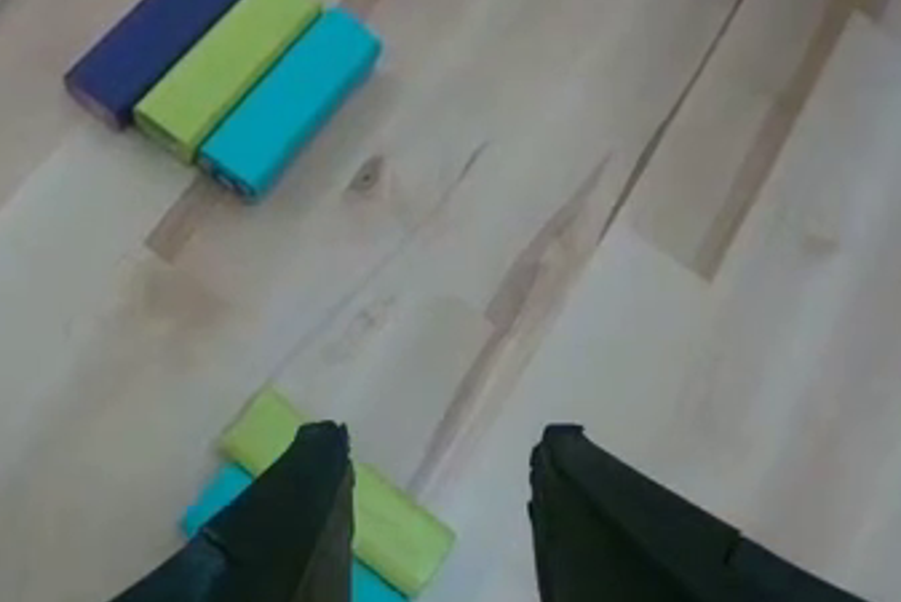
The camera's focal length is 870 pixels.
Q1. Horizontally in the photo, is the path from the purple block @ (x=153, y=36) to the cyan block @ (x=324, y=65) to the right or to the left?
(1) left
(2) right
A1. 2

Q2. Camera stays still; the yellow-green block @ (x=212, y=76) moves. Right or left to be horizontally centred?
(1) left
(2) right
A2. 2

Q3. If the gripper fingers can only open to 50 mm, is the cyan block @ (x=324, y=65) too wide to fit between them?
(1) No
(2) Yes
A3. 1

